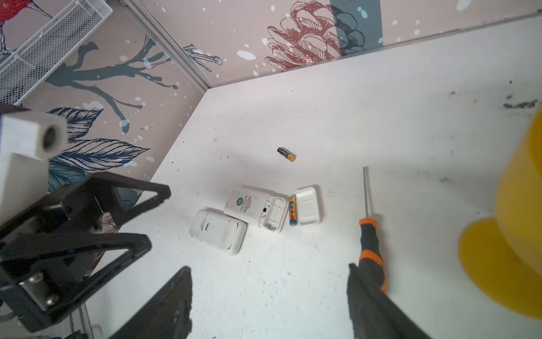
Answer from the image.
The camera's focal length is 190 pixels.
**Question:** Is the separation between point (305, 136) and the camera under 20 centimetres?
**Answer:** nope

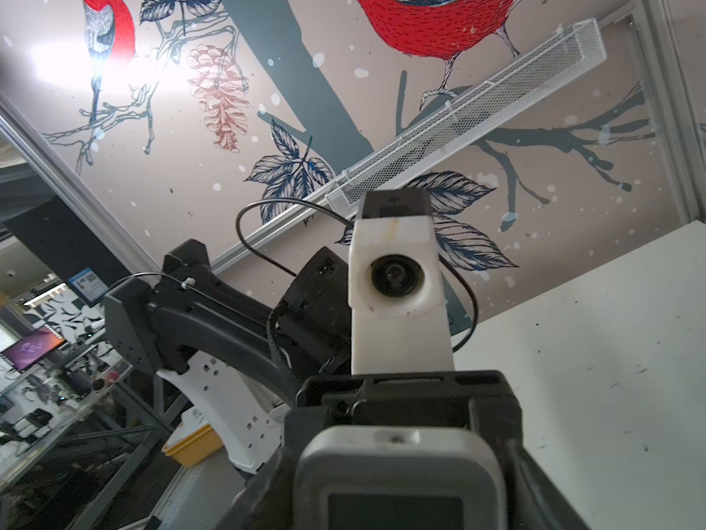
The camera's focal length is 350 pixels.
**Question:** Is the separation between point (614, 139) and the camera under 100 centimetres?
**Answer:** yep

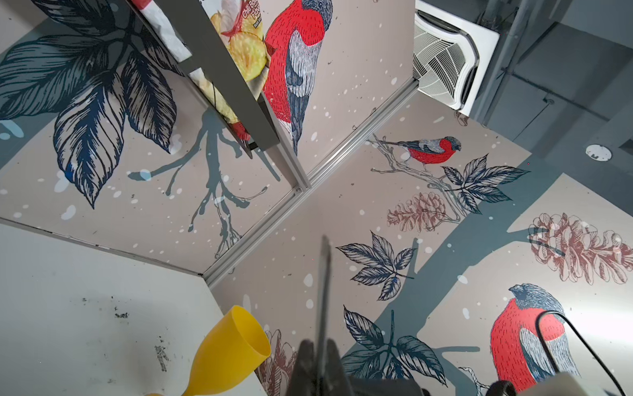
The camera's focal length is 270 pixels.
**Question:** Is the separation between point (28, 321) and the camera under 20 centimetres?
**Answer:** nope

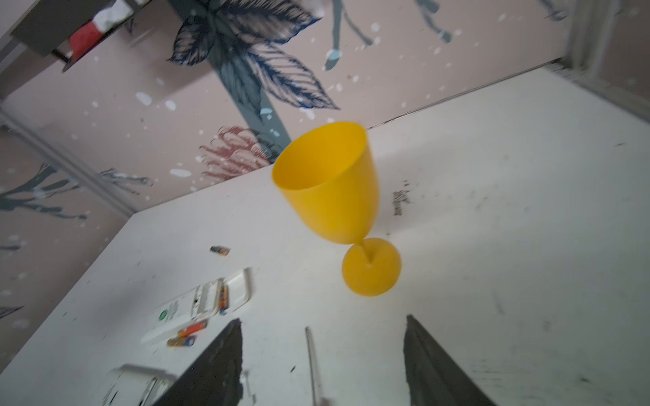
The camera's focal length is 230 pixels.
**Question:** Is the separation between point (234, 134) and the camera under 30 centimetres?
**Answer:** nope

